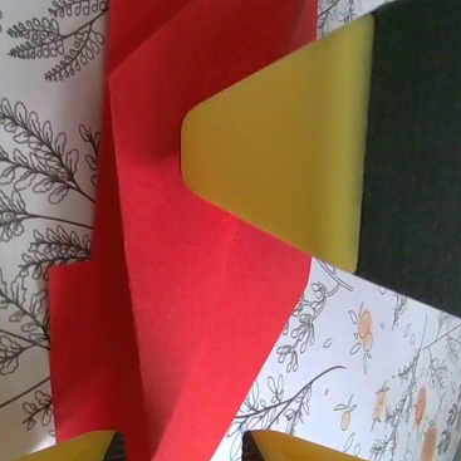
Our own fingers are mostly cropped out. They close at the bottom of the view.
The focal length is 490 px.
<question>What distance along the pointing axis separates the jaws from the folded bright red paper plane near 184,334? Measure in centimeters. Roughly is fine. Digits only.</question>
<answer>3</answer>
